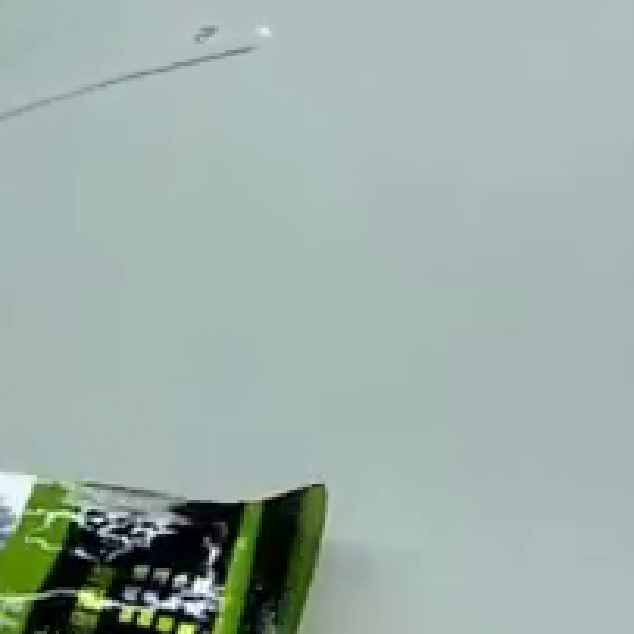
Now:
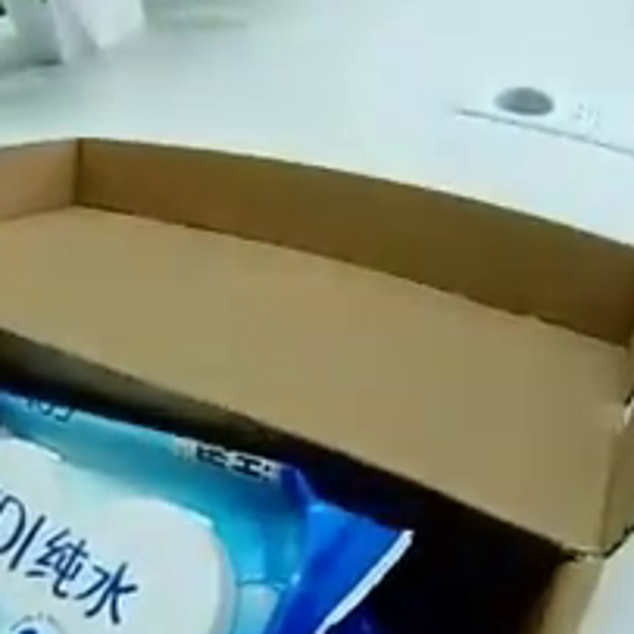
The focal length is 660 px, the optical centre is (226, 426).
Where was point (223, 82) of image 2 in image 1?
out of view
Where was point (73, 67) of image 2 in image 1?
out of view
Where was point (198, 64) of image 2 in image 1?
out of view
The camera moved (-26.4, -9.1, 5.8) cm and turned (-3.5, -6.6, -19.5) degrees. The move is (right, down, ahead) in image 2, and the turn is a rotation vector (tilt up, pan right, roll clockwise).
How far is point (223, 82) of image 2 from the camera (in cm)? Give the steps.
In image 1: out of view, so can't triangulate
Depth by eye ≈ 46.8 cm
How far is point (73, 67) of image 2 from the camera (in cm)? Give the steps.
In image 1: out of view, so can't triangulate
Depth by eye ≈ 58.5 cm
